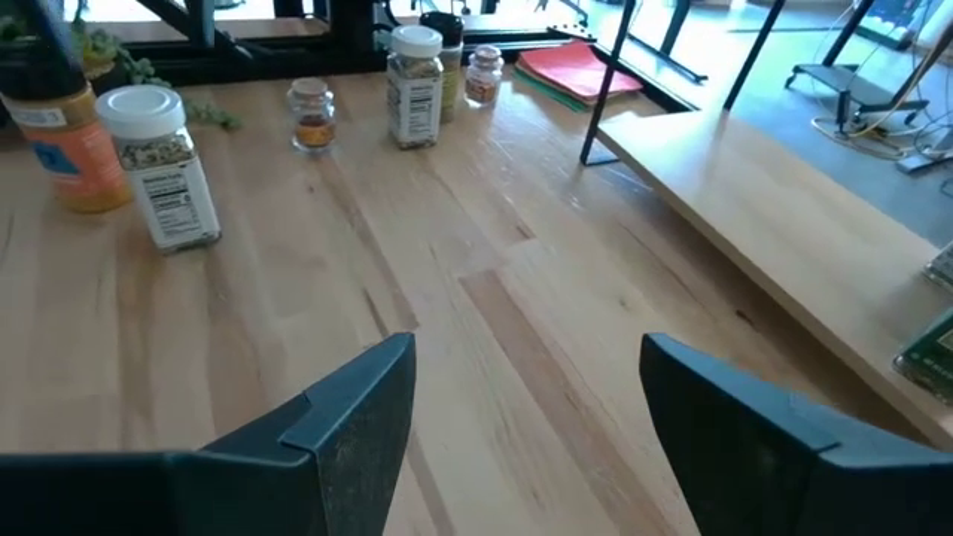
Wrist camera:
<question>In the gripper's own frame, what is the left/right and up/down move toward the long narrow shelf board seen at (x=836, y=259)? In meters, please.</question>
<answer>right 0.273 and down 0.072</answer>
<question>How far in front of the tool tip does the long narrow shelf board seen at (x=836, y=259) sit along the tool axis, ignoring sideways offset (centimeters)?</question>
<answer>27.1</answer>
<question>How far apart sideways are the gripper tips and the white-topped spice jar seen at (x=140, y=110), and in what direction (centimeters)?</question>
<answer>left 21.7</answer>
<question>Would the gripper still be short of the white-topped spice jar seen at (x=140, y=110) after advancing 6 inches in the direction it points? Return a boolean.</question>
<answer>true</answer>
